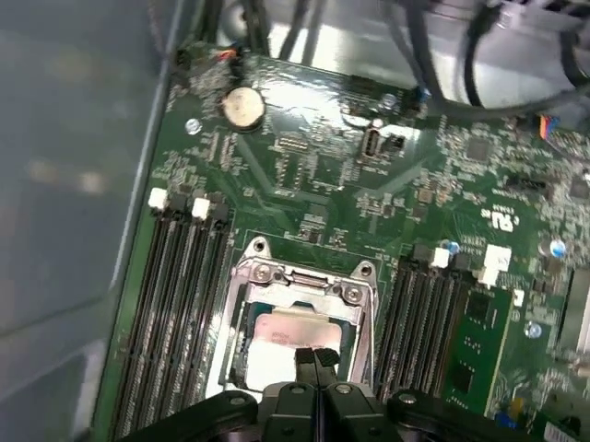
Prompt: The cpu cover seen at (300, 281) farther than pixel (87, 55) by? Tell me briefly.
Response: Around 0.06 m, I think.

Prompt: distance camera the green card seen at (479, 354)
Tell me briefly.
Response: 0.16 m.

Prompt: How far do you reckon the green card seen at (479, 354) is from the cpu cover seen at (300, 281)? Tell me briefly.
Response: 0.09 m

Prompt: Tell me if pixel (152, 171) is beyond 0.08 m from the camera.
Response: yes

